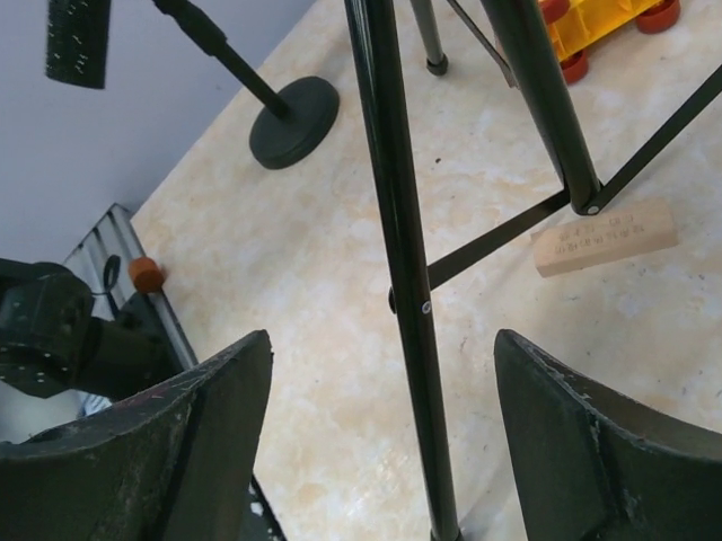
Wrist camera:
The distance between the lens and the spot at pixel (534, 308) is 28.3 cm.
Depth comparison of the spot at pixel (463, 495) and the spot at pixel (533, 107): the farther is the spot at pixel (463, 495).
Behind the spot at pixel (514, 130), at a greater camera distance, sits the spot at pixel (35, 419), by 18.1 cm.
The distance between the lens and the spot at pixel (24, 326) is 35.4 cm.
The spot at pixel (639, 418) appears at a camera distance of 7.9 cm.
